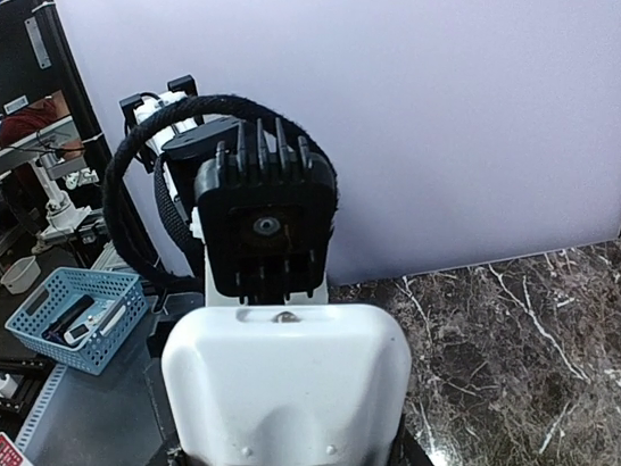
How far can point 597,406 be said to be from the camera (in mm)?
382

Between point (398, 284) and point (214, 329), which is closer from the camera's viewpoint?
point (214, 329)

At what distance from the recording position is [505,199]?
65.1 cm

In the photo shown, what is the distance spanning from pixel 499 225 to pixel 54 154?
0.957 m

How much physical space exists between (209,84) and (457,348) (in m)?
0.545

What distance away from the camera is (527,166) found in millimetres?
617

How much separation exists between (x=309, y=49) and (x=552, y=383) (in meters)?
0.582

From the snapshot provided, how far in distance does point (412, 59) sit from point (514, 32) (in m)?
0.178

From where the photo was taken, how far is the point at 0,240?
7.874 ft

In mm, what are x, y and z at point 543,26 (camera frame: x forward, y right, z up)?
(487, 373, 327)

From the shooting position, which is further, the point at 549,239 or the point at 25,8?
the point at 549,239

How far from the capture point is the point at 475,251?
0.706 m

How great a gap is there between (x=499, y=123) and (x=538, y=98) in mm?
85

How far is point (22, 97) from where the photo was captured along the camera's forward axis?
1.933ft

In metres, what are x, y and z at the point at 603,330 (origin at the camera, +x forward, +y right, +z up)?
(0.475, 0.456, -0.145)

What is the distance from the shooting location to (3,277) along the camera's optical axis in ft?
7.364

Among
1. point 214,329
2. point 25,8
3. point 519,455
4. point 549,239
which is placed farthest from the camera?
point 549,239

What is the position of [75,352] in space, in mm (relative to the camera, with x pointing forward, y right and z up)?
(565, -403, -206)

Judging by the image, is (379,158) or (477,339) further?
(379,158)

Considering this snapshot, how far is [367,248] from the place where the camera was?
2.313 ft

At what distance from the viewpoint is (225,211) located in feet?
0.347

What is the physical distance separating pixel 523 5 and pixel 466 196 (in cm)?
34.1

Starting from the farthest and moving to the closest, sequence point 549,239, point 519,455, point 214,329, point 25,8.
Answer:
1. point 549,239
2. point 25,8
3. point 519,455
4. point 214,329
